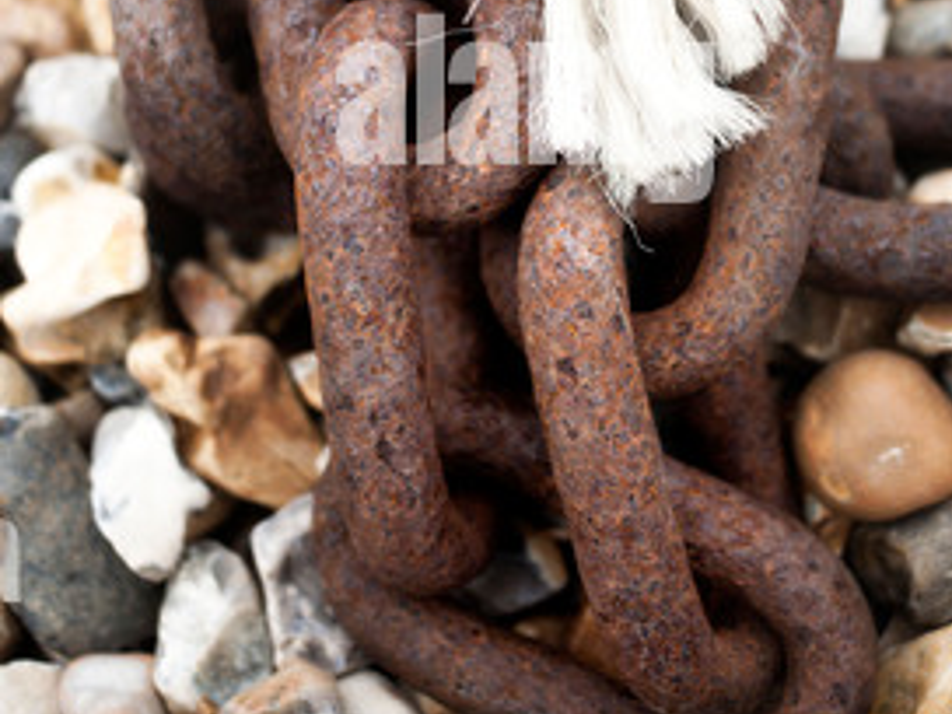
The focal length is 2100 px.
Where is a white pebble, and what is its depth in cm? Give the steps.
Location: (141, 491)
Edge pixels: (127, 407), (159, 579)
Span in pixels = √((159 − 127)² + (579 − 407)²) = 175 px
Actual span ≈ 3.8 cm
Distance = focal length × actual span ÷ span in pixels = 2100 × 3.8 ÷ 175 = 45.6 cm
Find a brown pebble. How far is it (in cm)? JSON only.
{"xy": [880, 439], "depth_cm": 44.5}
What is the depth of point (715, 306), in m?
0.401
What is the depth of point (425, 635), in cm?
42.0
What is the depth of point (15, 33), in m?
0.501
